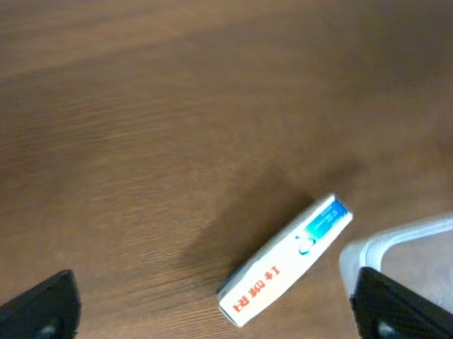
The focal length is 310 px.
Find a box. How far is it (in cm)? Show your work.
Location: (285, 261)
Opposite edges: (226, 314), (342, 203)
Size in pixels = √((342 − 226)² + (314 − 203)²) = 161 px
Actual size ≈ 12.4 cm
Distance = focal length × actual size ÷ size in pixels = 310 × 12.4 ÷ 161 = 23.9 cm
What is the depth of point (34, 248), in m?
0.303
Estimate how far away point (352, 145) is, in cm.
30.4
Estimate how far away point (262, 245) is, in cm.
28.8
